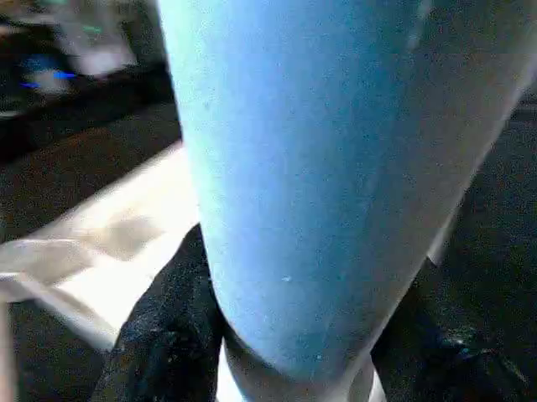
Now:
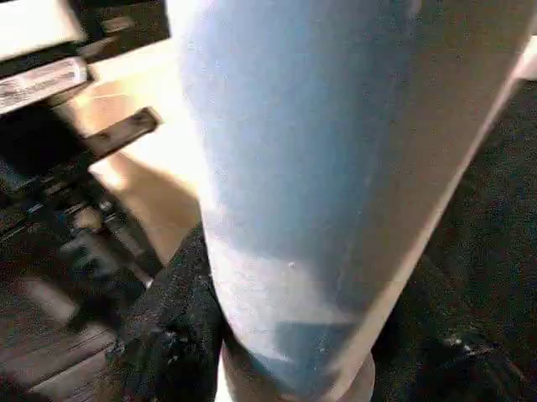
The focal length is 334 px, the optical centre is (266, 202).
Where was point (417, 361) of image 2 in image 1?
on the gripper
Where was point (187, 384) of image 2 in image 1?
on the gripper
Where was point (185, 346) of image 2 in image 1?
on the gripper
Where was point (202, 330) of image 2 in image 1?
on the gripper
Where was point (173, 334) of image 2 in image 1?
on the gripper
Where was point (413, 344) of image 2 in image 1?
on the gripper
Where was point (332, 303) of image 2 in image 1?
moved
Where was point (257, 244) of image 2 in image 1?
moved
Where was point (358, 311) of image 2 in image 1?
on the gripper
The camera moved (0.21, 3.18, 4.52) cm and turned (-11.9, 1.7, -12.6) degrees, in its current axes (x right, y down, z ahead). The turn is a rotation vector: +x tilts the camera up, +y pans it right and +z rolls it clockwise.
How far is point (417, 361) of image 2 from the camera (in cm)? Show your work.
Same point in image 1: it moves with the camera, so can't triangulate
Estimated depth ≈ 6.9 cm
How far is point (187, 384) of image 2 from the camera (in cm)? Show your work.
Same point in image 1: it moves with the camera, so can't triangulate
Estimated depth ≈ 6.2 cm
